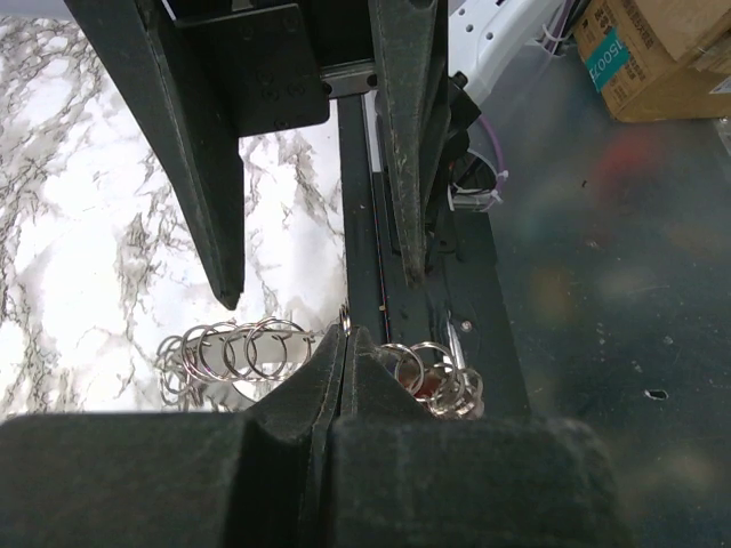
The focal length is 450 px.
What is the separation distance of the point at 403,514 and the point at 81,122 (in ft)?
1.95

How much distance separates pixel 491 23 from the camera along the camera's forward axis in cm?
35.6

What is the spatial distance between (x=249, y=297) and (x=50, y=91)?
35.1cm

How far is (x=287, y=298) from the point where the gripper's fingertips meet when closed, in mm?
289

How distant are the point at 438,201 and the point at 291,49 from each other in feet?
1.17

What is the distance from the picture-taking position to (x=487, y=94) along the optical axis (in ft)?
1.25

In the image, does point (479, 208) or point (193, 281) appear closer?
point (193, 281)

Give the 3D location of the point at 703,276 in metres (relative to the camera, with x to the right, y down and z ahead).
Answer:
(0.384, -0.003, 0.508)

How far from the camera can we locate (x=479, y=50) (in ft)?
1.18

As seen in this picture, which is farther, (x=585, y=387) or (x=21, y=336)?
(x=585, y=387)

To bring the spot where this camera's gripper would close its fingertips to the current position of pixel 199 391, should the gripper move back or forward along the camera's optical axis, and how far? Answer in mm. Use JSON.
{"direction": "forward", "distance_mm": 231}

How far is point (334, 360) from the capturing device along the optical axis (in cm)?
10.9

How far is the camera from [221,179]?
5.74 inches

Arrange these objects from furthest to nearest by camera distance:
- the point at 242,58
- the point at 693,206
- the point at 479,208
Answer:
the point at 693,206, the point at 479,208, the point at 242,58

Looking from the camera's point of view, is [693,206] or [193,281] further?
[693,206]

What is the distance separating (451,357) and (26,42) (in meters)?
0.62

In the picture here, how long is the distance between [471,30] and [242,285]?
329mm

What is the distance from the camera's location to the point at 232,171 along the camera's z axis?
159 millimetres

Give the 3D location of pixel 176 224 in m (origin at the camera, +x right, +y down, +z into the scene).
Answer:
(-0.194, -0.056, 0.450)

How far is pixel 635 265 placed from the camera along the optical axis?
50.2 centimetres

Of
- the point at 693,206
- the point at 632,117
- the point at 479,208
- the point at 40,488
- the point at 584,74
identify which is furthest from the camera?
the point at 584,74

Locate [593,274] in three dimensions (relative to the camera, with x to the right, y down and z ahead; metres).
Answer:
(0.247, -0.005, 0.488)

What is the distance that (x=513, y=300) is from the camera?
18.10 inches

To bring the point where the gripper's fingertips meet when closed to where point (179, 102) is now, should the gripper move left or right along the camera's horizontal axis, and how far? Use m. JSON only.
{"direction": "left", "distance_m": 0.046}

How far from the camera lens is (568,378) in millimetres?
429

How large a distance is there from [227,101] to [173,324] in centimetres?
28.8

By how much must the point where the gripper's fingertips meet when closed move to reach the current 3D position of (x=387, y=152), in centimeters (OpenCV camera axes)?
(1.2, -5.5, -2.3)
